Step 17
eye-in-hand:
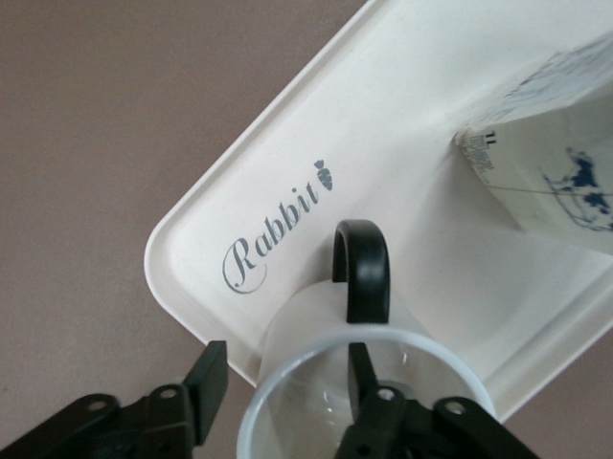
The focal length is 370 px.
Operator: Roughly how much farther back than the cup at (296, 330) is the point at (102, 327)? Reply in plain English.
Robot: 0.068 metres more distance.
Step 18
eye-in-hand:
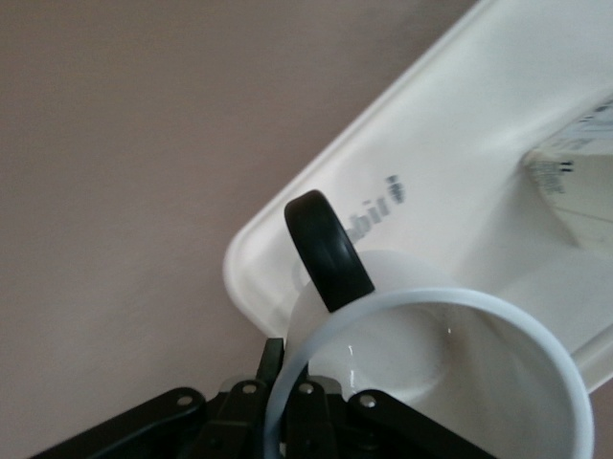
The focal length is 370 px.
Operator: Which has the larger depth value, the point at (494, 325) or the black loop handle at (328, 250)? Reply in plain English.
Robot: I'd go with the point at (494, 325).
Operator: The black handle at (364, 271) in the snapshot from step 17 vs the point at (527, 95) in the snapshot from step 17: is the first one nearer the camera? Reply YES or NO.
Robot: YES.
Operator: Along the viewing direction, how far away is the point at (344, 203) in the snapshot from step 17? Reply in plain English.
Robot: Approximately 0.205 metres.
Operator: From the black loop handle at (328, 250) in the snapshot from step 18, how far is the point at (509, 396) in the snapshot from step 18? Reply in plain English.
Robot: roughly 0.104 metres
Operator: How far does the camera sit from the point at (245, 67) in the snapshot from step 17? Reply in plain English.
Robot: The camera is 0.195 metres from the point at (245, 67) in the snapshot from step 17.
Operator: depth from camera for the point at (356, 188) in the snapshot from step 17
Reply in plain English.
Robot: I'd say 0.204 metres.
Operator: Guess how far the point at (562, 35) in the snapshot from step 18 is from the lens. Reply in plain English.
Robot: Estimated at 0.198 metres.
